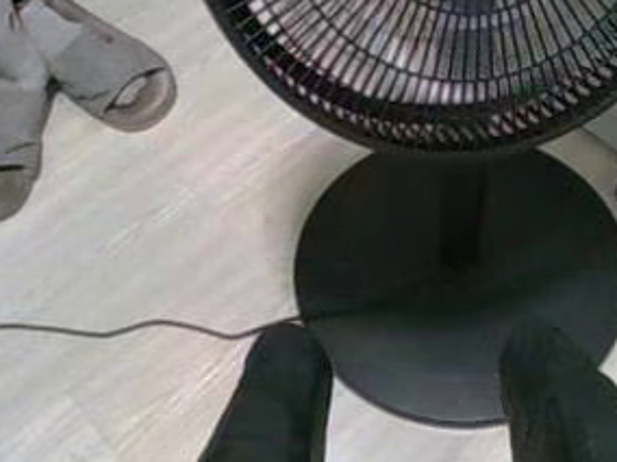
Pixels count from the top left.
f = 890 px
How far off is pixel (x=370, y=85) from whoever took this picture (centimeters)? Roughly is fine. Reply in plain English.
In this image, the depth of pixel (x=370, y=85) is roughly 54 centimeters.

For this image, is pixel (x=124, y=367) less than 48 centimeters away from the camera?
nope

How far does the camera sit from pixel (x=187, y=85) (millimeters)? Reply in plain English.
Pixel (x=187, y=85) appears at a camera distance of 1041 millimeters.

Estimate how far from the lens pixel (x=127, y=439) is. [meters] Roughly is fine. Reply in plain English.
Looking through the camera, pixel (x=127, y=439) is about 0.83 meters away.

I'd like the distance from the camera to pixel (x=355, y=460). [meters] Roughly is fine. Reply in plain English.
The depth of pixel (x=355, y=460) is 0.79 meters.

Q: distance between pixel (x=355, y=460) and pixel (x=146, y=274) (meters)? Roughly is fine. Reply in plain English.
The distance from pixel (x=355, y=460) to pixel (x=146, y=274) is 0.29 meters.

